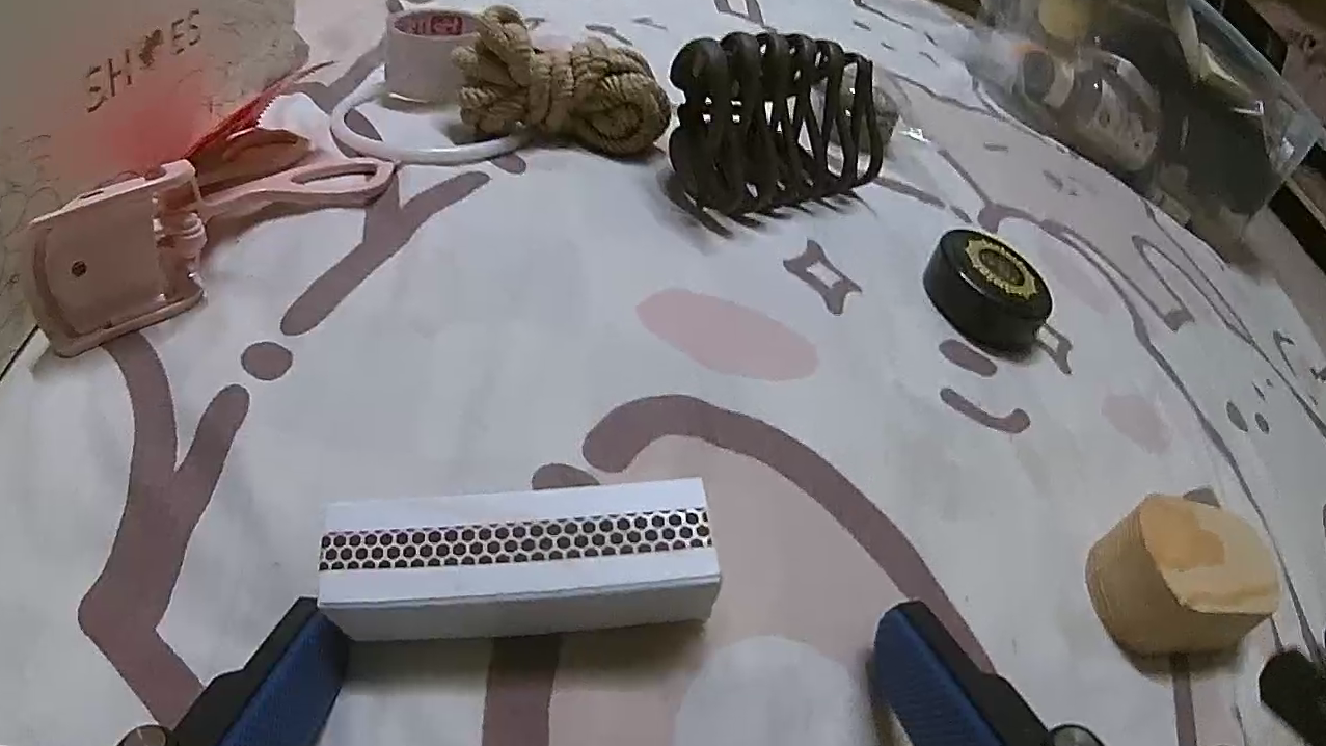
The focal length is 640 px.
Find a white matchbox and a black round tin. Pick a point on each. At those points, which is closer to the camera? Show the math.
White matchbox: pixel (513, 557), depth ≈ 9.7 cm
Black round tin: pixel (990, 274), depth ≈ 18.7 cm
Compare the depths: 9.7 < 18.7
Closer to the camera: white matchbox
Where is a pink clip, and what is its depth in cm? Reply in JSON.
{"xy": [128, 245], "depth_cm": 12.5}
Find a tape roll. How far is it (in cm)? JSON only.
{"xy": [423, 52], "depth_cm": 21.0}
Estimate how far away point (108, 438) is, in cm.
11.3
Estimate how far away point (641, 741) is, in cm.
9.6
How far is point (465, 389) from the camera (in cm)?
13.9
